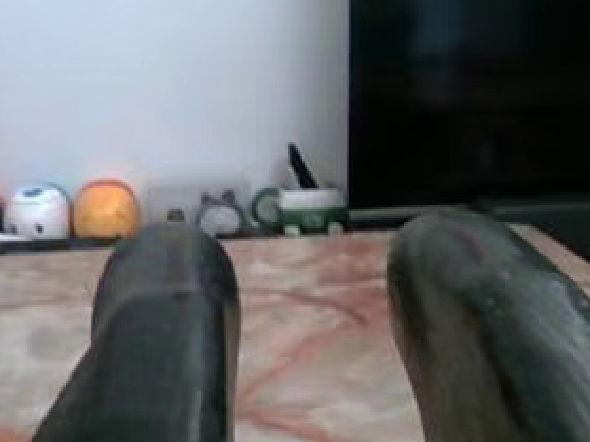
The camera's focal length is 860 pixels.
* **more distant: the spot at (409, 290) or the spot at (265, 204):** the spot at (265, 204)
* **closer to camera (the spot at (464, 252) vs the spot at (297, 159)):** the spot at (464, 252)
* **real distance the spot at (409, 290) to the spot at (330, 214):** 1.12 m
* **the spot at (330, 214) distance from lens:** 1.21 m
